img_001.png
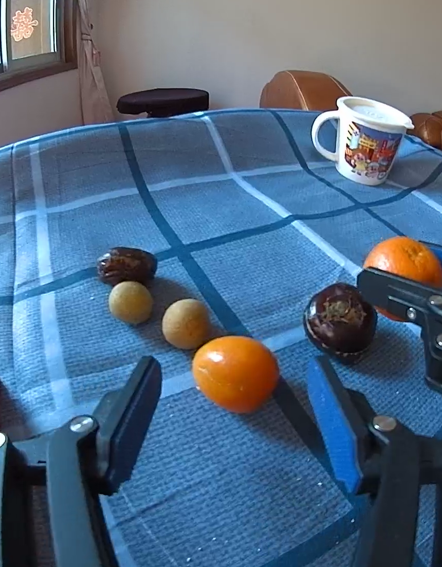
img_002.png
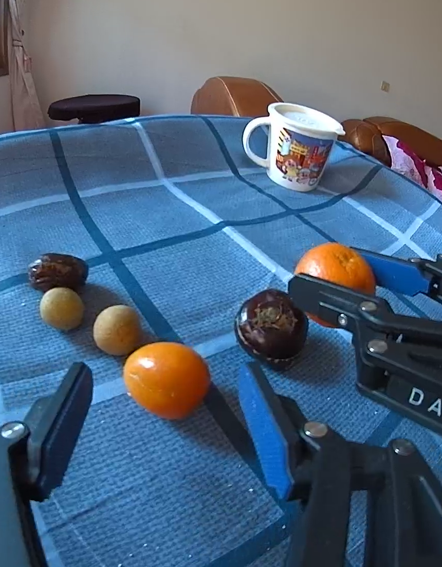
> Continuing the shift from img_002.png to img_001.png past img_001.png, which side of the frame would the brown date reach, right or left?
right
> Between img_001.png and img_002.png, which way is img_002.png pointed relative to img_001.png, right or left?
right
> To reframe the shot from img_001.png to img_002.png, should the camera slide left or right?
right
